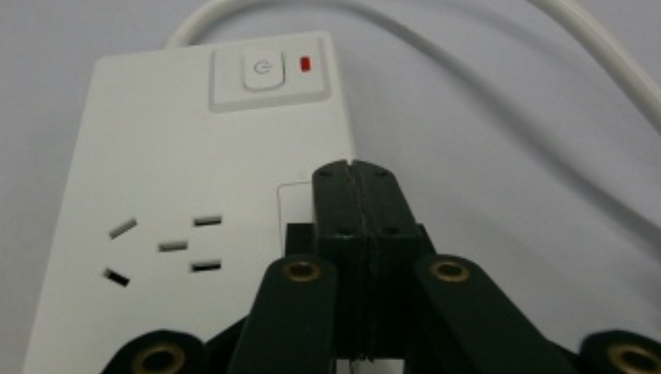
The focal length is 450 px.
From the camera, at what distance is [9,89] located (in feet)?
0.587

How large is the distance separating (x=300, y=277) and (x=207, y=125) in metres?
0.081

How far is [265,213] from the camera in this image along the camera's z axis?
0.119m

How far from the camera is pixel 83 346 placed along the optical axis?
103mm

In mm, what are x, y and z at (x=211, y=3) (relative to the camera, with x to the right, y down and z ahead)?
(-50, -78, 184)

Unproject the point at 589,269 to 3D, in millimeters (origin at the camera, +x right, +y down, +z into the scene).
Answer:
(75, 24, 134)

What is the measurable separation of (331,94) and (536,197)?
2.89 inches

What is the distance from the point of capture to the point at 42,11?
20.5cm

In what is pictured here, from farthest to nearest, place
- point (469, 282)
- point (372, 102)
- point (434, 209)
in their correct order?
point (372, 102) → point (434, 209) → point (469, 282)

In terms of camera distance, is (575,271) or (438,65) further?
(438,65)

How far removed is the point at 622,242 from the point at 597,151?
0.033 meters

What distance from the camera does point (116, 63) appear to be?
15.1cm

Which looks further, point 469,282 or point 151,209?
point 151,209

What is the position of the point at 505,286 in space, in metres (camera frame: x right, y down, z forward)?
(0.050, 0.028, 0.133)

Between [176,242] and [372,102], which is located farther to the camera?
[372,102]

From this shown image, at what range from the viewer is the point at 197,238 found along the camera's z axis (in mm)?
116

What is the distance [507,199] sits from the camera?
0.147 meters

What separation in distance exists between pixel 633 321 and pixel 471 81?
9.4cm

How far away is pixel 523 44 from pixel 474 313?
0.153 metres

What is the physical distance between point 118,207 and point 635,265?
148mm

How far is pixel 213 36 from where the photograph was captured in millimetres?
190

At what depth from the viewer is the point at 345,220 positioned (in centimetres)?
8.0

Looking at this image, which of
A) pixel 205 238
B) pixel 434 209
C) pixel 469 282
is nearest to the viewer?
pixel 469 282
